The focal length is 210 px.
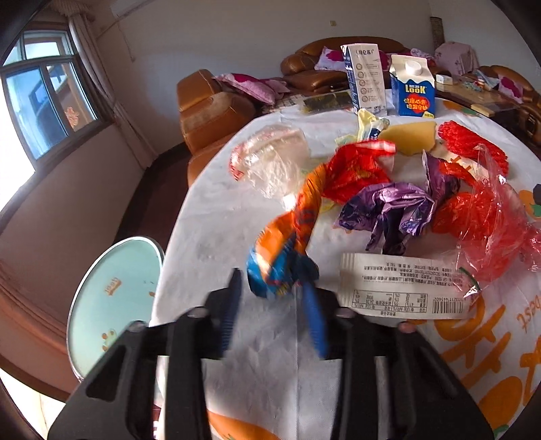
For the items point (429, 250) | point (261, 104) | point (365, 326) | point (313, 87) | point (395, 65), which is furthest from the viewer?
point (313, 87)

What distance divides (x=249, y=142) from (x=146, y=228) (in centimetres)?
164.7

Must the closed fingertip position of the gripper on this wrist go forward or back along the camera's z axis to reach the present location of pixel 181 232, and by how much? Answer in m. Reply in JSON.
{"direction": "forward", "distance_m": 0.061}

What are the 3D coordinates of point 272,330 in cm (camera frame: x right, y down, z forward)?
(0.1, 6.0, 10.5)

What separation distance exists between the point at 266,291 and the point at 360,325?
5.4cm

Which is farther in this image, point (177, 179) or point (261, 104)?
point (177, 179)

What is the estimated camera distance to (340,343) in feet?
0.217

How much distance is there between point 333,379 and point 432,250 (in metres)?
0.109

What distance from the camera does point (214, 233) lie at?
7.11 inches

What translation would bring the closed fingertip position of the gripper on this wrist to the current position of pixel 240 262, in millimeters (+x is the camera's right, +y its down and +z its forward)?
(-22, -5, 21)

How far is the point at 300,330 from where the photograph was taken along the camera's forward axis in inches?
4.10

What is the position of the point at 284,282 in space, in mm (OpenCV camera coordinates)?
(7, 31, 104)

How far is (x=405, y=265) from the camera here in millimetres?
98

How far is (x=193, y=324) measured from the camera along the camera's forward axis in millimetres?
68

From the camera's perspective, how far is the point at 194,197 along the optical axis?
0.237 meters

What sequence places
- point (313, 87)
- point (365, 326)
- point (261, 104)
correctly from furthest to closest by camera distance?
point (313, 87), point (261, 104), point (365, 326)

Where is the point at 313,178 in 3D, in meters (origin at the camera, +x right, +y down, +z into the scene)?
(0.028, -0.029, 0.133)

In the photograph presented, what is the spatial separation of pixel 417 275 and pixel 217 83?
4.963 ft

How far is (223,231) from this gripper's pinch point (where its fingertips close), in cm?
7.1

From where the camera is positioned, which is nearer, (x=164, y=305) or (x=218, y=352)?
(x=218, y=352)

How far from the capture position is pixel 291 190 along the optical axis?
142 mm

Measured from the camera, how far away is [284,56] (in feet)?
6.600

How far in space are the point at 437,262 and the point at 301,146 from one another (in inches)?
4.49

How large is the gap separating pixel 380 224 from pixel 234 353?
0.354ft

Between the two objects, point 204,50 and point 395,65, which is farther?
point 204,50

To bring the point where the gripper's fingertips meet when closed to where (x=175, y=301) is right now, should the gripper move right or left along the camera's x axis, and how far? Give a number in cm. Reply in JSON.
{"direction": "left", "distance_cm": 6.8}

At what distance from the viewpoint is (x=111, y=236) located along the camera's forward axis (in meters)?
1.289
